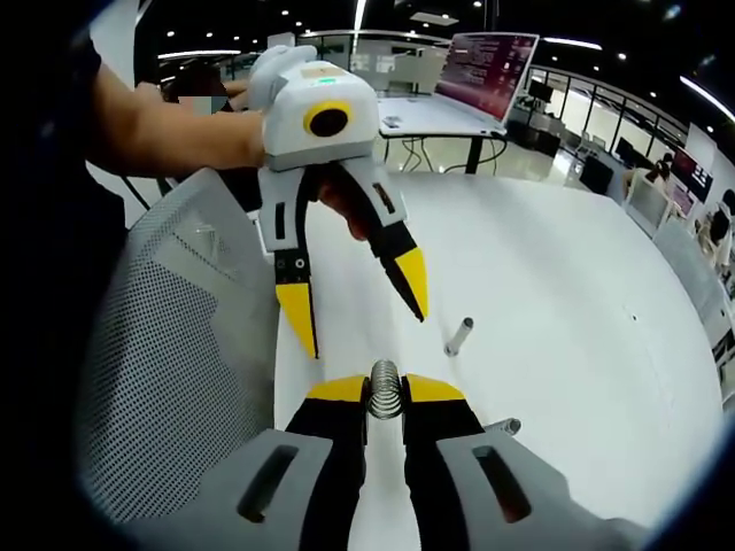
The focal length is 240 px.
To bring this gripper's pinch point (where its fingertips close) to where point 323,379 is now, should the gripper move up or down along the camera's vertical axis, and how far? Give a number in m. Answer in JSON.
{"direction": "down", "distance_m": 0.043}

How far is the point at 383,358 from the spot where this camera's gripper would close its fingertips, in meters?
0.114

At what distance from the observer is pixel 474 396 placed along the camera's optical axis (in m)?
0.206

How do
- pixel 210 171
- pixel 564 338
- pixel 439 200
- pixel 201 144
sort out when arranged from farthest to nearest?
pixel 439 200
pixel 564 338
pixel 210 171
pixel 201 144

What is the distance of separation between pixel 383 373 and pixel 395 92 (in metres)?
5.269

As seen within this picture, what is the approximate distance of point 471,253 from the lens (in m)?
0.350

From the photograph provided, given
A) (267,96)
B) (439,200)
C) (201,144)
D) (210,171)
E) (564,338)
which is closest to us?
(267,96)

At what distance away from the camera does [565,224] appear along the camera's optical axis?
0.437 m

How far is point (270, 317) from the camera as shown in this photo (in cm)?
28.2

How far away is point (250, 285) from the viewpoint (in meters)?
0.269

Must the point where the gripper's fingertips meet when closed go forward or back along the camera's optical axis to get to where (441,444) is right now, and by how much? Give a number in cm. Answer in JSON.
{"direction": "back", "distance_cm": 7.0}

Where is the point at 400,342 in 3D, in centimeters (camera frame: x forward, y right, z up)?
(25.0, 2.4, -7.4)

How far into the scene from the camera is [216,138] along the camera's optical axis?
183 millimetres

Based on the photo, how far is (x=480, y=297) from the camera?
0.292 m

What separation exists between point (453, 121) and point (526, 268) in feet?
1.027

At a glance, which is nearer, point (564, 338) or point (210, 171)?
point (210, 171)

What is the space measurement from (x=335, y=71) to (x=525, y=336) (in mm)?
317

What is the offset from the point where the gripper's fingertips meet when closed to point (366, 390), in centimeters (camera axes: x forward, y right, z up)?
(-2.3, -0.9, 0.8)

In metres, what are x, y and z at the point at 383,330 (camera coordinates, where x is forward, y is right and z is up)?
(0.260, 0.006, -0.062)

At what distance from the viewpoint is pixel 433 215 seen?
41.5 centimetres

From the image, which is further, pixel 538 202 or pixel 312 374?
pixel 538 202

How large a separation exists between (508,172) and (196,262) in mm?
3339

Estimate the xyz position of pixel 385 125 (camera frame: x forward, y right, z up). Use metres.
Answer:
(0.370, 0.014, 0.255)

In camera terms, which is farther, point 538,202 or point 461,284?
point 538,202

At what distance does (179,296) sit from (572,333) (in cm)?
45.9

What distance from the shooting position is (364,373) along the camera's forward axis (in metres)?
0.224

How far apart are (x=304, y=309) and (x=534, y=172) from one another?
3869 millimetres
